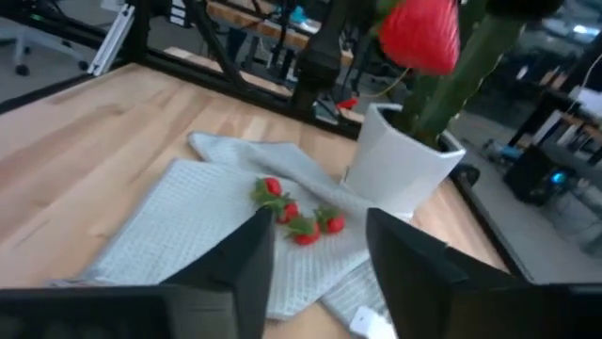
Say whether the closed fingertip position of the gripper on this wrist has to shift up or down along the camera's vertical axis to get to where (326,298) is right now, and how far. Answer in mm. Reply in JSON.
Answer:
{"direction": "down", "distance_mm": 111}

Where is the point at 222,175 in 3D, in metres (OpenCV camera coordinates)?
(-0.097, 0.009, 0.390)

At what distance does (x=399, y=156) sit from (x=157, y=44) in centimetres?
55.6

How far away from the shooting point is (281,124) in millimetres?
619

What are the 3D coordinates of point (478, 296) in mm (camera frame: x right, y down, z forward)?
(30, 21, 51)

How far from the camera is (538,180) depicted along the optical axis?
9.378 feet

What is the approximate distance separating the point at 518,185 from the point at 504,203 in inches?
16.84

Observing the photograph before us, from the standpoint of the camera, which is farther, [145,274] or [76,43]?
[76,43]

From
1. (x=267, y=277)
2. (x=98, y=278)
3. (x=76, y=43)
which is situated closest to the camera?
(x=267, y=277)

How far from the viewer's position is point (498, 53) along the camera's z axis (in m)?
0.33

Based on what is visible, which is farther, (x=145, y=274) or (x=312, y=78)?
(x=312, y=78)

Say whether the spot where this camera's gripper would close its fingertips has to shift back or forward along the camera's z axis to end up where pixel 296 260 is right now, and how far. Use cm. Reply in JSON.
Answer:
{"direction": "forward", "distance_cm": 21.8}

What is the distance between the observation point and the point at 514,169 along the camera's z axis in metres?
3.17

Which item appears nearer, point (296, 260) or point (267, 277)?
point (267, 277)

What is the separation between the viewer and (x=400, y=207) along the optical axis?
437mm

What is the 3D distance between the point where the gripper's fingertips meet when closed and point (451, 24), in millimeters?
95

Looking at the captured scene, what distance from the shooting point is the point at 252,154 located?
457 millimetres

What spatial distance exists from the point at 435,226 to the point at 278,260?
295mm

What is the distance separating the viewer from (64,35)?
2.012ft

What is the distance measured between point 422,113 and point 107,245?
0.38 m

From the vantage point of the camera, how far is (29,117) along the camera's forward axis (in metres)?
0.38

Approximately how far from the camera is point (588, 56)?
319.4 cm

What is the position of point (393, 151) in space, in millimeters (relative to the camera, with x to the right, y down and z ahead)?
(121, -23, 389)

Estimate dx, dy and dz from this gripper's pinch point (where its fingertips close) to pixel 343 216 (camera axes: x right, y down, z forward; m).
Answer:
(0.051, 0.046, 0.310)

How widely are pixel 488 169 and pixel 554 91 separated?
1.04 m

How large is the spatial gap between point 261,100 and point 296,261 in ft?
1.34

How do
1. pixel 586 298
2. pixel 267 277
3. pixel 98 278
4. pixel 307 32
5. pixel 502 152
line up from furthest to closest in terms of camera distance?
pixel 502 152 → pixel 307 32 → pixel 98 278 → pixel 267 277 → pixel 586 298
